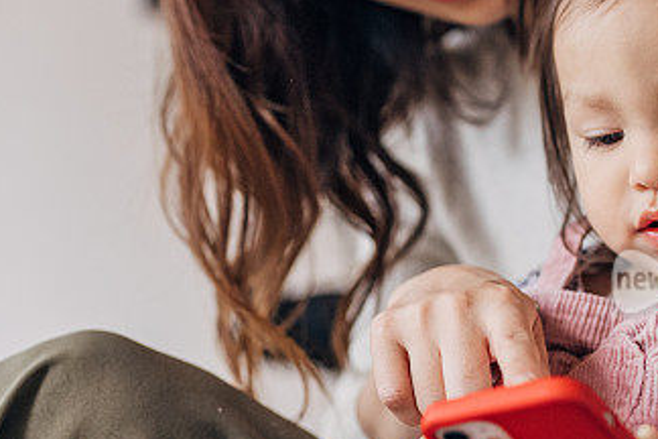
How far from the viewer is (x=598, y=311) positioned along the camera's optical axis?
35.0 inches

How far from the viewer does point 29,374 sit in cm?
84

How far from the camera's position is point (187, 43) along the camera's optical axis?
1.31m

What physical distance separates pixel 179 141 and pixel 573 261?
523mm

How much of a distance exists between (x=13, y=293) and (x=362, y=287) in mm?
1942

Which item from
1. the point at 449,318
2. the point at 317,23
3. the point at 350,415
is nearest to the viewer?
the point at 449,318

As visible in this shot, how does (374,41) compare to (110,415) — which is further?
(374,41)

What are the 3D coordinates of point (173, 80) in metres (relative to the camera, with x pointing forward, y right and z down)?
(1.36, -0.16, -0.14)

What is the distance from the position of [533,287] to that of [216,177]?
0.42m

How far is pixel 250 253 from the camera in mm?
1295

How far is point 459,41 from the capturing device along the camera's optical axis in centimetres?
142

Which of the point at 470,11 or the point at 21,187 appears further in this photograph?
the point at 21,187

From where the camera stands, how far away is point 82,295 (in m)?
3.11

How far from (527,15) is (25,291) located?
215 centimetres

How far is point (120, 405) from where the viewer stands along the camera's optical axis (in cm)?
84

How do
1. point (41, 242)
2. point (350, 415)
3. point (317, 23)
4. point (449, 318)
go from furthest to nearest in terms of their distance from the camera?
point (41, 242)
point (317, 23)
point (350, 415)
point (449, 318)

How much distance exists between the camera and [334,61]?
1.39m

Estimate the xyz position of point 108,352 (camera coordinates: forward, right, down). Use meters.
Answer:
(0.86, -0.15, 0.09)

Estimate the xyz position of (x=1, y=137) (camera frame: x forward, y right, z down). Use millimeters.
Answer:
(3117, -787, -198)

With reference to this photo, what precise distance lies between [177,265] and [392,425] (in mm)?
2118

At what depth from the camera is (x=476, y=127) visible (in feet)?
4.59

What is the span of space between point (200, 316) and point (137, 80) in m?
0.57

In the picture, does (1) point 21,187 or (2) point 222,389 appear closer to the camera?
(2) point 222,389
